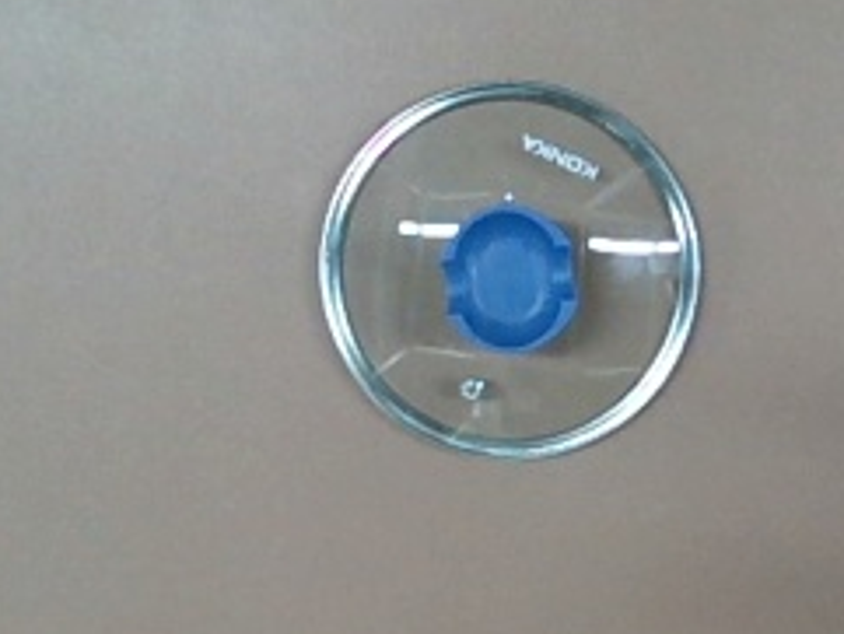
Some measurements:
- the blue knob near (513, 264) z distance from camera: 57.4cm
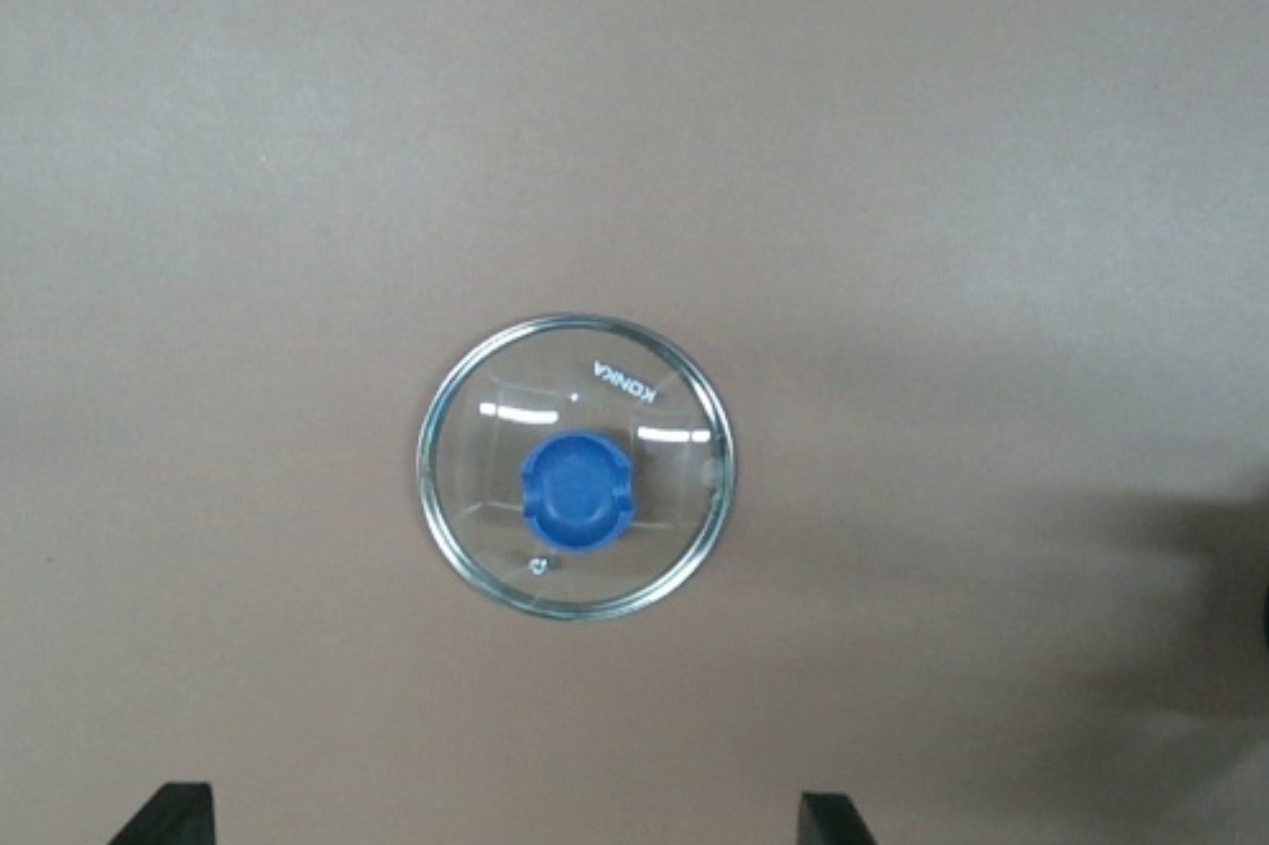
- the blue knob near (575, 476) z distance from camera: 49.7cm
